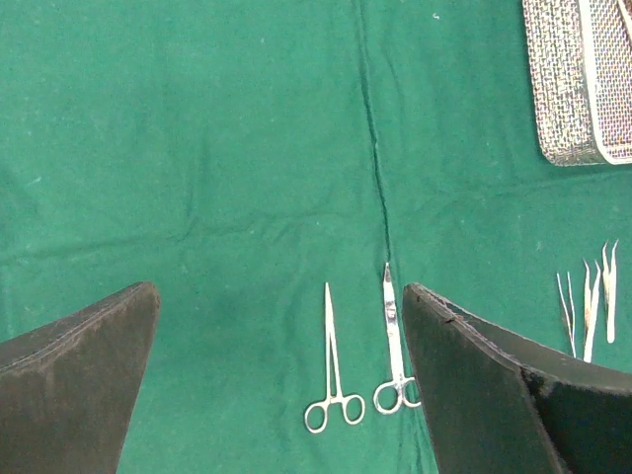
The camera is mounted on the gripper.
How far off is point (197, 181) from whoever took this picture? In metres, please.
approximately 0.325 metres
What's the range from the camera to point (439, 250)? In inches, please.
approximately 16.2 inches
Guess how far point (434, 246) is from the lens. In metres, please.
approximately 0.410 metres
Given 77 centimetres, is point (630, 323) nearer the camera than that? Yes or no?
yes
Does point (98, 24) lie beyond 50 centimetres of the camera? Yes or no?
no
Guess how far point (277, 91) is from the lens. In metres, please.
approximately 0.351 metres
